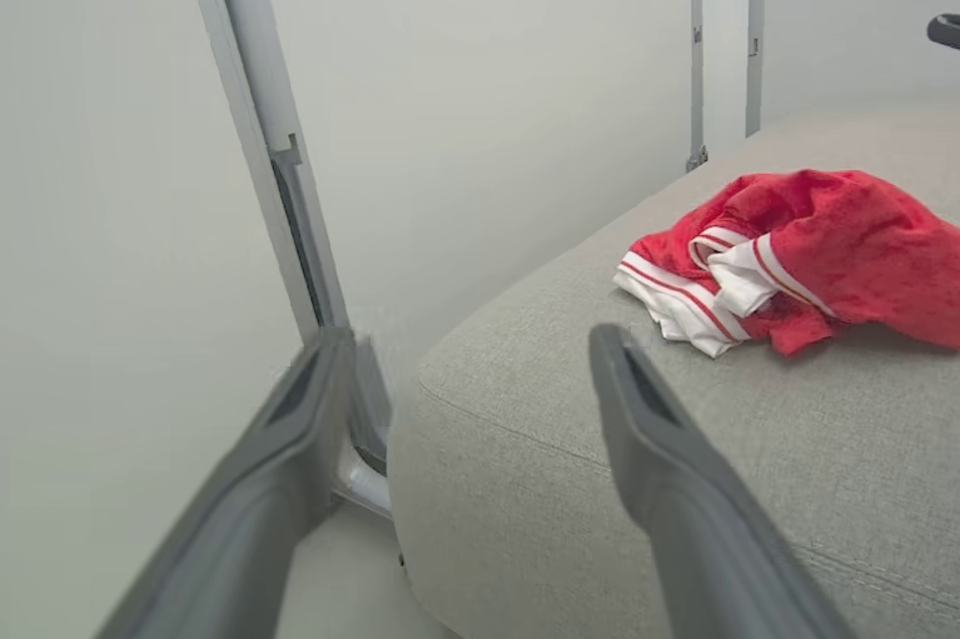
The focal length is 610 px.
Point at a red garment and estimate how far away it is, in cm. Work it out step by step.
Position in the image: (815, 253)
Opposite edges: (801, 170), (806, 349)
Apparent size = sqrt((806 - 801)^2 + (349 - 170)^2) = 179 px
True size: about 10.8 cm
Distance = focal length * true size / apparent size = 610 * 10.8 / 179 = 36.8 cm
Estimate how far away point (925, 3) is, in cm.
105.2
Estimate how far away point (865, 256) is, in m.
0.349
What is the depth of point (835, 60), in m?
1.238
